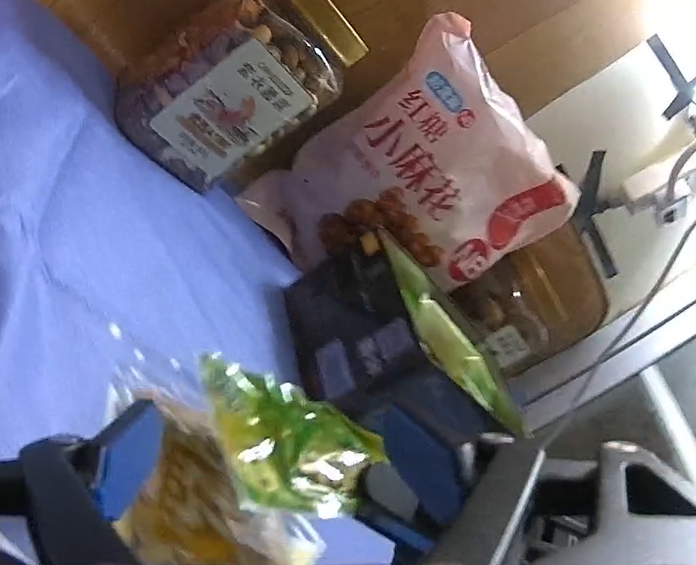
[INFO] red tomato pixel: Not in frame
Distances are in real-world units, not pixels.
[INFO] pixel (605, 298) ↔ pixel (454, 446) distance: 697 mm
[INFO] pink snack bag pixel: (425, 167)
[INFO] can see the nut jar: Yes
